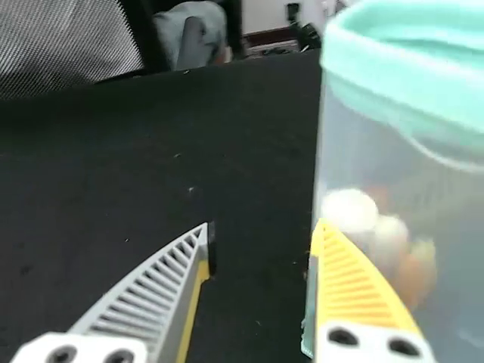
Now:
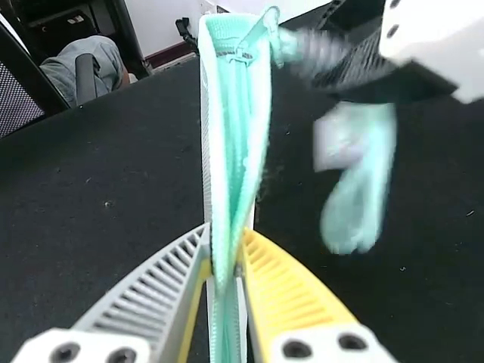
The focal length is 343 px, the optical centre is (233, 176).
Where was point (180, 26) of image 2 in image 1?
[290, 11]
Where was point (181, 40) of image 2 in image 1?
[287, 25]
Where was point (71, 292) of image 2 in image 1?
hidden
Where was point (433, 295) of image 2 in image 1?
out of view
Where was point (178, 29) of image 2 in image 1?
[289, 13]
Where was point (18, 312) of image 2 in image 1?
[70, 283]
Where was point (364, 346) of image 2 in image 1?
on the gripper
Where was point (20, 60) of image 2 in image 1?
[137, 6]
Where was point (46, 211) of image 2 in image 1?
[126, 177]
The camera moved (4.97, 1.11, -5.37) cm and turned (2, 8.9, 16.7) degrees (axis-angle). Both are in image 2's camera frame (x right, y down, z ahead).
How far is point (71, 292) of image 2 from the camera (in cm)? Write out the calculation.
Match in image 1: hidden, so can't triangulate
Depth ≈ 29.4 cm
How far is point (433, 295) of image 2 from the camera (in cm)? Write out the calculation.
Match in image 1: out of view, so can't triangulate
Depth ≈ 26.4 cm
